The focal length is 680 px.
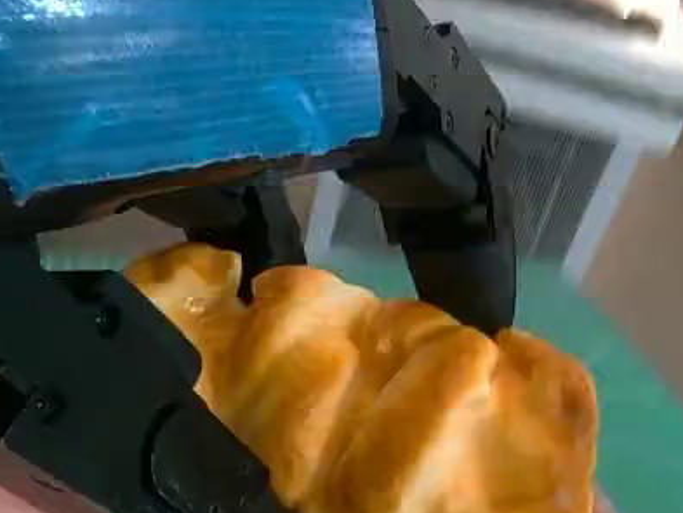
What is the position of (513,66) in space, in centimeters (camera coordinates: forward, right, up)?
(104.7, 27.0, 29.7)

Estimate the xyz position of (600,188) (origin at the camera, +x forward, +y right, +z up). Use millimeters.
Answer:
(1341, 522, 137)

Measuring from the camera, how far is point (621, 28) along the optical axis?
1.108 meters

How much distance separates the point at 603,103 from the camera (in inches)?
41.48

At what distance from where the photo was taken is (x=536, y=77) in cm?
105.0

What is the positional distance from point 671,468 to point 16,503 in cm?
31.8

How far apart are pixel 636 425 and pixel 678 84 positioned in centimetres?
76.9

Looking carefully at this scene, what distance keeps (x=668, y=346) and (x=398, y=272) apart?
1.512m

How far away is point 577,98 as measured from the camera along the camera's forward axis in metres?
1.057

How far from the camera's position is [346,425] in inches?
4.76

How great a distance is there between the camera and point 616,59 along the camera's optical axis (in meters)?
0.986

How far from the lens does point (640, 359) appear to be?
442 millimetres

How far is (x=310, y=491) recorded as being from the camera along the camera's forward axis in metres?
0.116

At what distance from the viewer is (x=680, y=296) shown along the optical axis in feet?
6.403

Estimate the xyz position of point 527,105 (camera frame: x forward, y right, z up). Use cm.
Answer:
(107.5, 29.9, 24.3)

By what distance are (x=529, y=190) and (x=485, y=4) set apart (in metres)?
0.472

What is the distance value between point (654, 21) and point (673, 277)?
109.2cm
